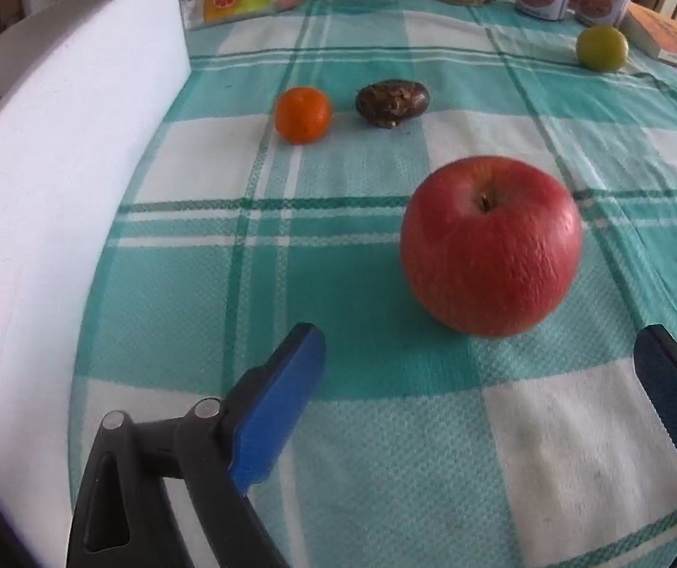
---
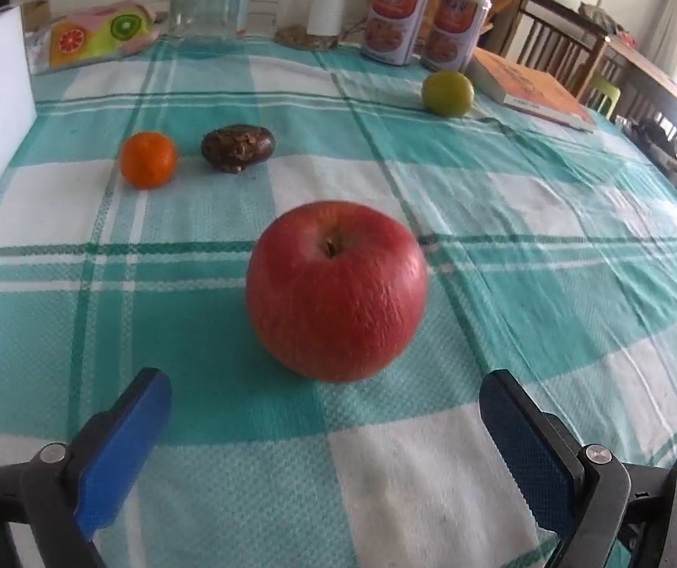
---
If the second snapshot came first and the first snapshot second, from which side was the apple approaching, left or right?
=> left
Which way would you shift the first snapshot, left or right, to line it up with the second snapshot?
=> left
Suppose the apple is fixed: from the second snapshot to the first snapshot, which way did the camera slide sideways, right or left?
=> left
